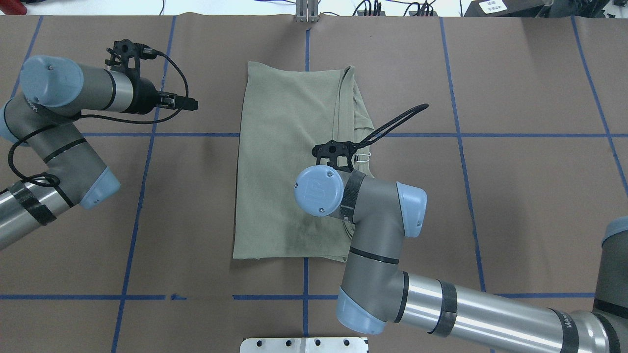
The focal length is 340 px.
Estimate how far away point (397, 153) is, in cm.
88.6
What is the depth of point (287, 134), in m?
0.89
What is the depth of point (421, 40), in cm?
101.5
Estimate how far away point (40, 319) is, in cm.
73.4
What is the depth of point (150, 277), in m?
0.77
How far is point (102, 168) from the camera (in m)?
0.62
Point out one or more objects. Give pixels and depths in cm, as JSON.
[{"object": "aluminium frame post", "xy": [306, 11], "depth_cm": 99.1}, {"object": "red bottle", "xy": [9, 7], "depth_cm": 111.8}]
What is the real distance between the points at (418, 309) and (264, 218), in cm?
42.5
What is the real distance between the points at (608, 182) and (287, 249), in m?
0.81
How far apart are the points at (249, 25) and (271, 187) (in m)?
0.52
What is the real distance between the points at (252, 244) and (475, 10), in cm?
102.3
